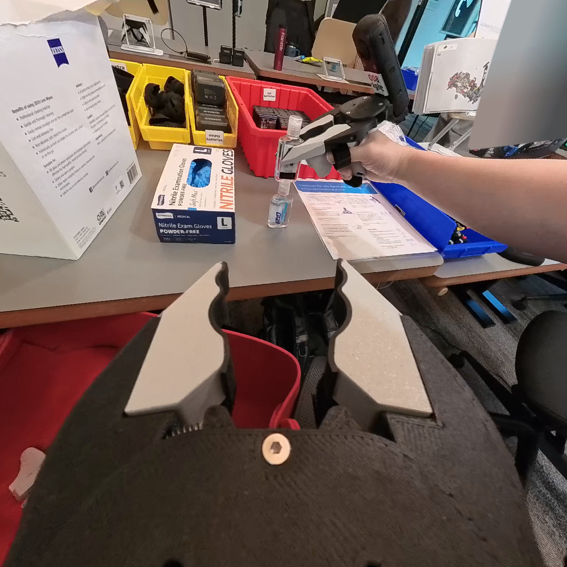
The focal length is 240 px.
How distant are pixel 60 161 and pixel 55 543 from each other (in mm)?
365

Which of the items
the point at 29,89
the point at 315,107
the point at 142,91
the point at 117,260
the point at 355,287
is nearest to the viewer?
the point at 355,287

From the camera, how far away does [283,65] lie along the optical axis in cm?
182.0

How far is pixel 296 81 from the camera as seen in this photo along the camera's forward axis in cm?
167.3

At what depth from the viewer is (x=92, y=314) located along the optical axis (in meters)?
0.297

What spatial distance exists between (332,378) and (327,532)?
0.037 metres

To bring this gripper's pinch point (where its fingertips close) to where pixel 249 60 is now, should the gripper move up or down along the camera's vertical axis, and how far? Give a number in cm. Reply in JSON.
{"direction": "up", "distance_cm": 163.5}

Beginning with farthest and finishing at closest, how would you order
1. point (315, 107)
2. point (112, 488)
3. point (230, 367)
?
point (315, 107) → point (230, 367) → point (112, 488)

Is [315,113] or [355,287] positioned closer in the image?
[355,287]

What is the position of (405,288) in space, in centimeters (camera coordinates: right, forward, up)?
(78.5, 152.9, -3.1)

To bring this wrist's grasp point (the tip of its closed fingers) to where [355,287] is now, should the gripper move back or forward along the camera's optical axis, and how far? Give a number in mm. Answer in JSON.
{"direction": "back", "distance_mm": 46}

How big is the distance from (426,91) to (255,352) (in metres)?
1.062

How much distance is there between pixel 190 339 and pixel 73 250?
336 mm

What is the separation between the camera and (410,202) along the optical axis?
52.4 cm

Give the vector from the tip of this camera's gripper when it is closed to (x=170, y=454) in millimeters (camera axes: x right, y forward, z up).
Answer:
(-23, -103, -50)

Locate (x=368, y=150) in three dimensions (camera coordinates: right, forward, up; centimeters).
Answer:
(12.0, 33.7, 18.9)

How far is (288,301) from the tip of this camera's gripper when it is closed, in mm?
764

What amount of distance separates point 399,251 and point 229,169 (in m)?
0.346

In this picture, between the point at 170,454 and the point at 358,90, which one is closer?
the point at 170,454

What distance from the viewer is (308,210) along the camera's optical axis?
0.493 metres

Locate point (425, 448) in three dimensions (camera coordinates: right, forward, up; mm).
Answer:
(32, 53, -37)

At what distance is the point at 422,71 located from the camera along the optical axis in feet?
2.748

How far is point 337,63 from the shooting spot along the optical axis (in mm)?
1756

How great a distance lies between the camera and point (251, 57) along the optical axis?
1.763m

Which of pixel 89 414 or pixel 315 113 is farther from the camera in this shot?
pixel 315 113

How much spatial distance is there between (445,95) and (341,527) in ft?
3.907

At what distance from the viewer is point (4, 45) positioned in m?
0.202
